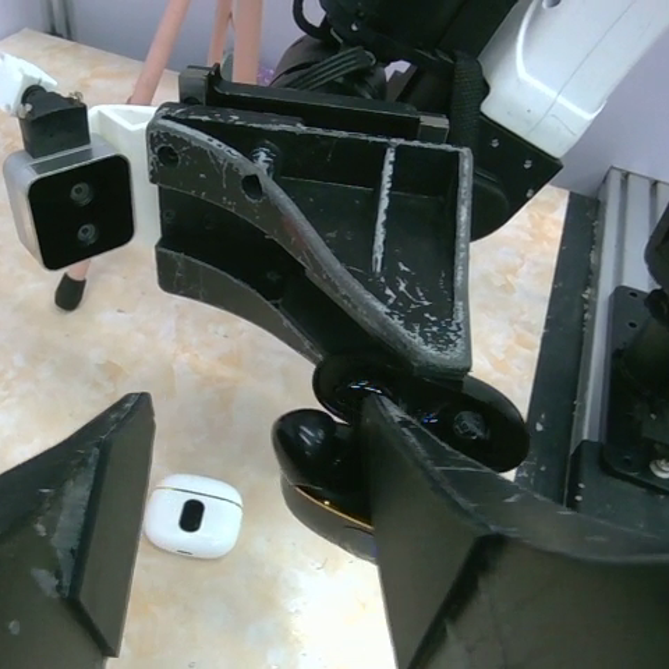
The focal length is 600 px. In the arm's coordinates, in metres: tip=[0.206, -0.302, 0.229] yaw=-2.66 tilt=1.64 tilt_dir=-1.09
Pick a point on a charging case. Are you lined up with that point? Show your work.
Charging case: pixel (195, 505)
Going straight down, the gripper lands at: (232, 668)
Gap right in the image ~ -0.022 m
Gap up in the image ~ 0.076 m
Image right, in the arm's axes = (cos(yaw), sin(yaw)) = (cos(-2.66), sin(-2.66)) = (-0.886, -0.463)
Image up, in the arm's axes = (-sin(yaw), cos(yaw)) = (0.463, -0.886)
Move = gap right * image right + gap up * image up = -0.022 * (-0.886, -0.463) + 0.076 * (0.463, -0.886) = (0.055, -0.057) m
New position = tip + move = (0.206, -0.302) + (0.055, -0.057) = (0.261, -0.359) m
Distance to move = sqrt(0.055**2 + (-0.057)**2) = 0.079 m
Lined up (within 0.02 m)? 0.079 >= 0.02, so no
